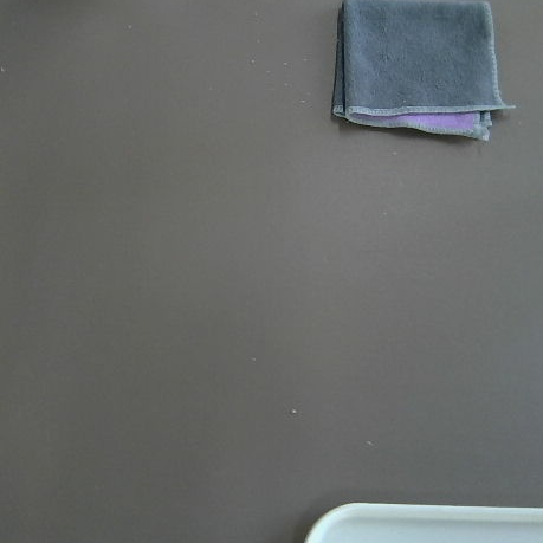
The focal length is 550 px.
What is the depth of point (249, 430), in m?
0.354
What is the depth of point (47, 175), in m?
0.419
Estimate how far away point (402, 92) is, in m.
0.430
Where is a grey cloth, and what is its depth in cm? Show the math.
Pixel: (413, 66)
Edges: (335, 64), (497, 71)
Apparent size = √((497 − 335)² + (71 − 64)²) = 162 px
Actual size ≈ 13.0 cm
Depth = focal length × actual size / apparent size = 550 × 13.0 / 162 = 44.1 cm
